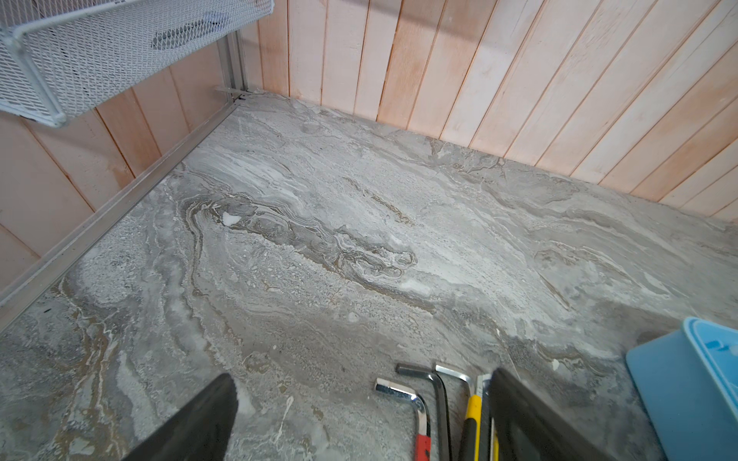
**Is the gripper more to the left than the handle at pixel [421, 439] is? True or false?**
true

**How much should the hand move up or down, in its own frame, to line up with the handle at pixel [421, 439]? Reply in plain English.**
From the hand camera's perspective, the handle at pixel [421, 439] is offset from the gripper centerline by 13.8 cm down.

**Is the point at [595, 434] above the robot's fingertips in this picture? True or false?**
False.

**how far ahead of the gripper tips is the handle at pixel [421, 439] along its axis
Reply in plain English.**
The along-axis distance from the fingertips to the handle at pixel [421, 439] works out to 5.4 cm.

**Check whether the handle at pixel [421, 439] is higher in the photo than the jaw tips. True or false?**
False.

